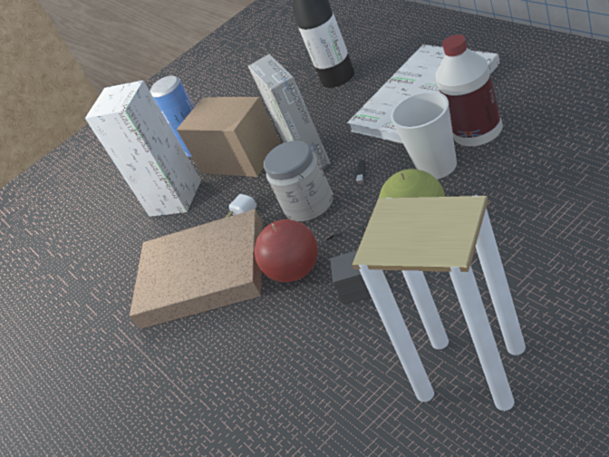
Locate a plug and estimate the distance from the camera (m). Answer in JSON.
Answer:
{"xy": [241, 205], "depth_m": 1.167}

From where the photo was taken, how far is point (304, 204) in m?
1.10

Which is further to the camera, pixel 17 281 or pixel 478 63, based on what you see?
pixel 17 281

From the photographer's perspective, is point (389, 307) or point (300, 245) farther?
point (300, 245)

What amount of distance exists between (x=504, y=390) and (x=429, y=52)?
0.67 m

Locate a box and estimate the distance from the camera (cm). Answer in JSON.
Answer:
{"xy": [229, 135], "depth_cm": 120.0}

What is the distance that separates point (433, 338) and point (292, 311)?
20.5 cm

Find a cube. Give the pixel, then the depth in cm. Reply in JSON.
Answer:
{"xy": [348, 278], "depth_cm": 95.9}

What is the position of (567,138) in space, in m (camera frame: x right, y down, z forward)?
(0.344, -0.118, 1.060)

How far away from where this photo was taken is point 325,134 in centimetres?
126.2

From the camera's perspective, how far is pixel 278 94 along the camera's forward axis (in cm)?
111.0

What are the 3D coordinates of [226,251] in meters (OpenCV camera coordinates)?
(-0.107, 0.031, 1.094)

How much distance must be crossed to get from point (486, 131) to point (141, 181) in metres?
0.51

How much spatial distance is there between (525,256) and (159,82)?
0.66 m

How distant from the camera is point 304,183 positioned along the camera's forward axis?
1079mm

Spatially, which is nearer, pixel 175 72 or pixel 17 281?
pixel 17 281

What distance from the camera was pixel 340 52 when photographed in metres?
1.32

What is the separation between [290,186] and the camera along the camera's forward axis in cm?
107.8

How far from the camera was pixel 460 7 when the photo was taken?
151.4 centimetres

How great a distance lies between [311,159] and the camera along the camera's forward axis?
108.1 cm

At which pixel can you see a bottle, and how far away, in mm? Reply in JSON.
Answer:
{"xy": [468, 93], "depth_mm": 1058}
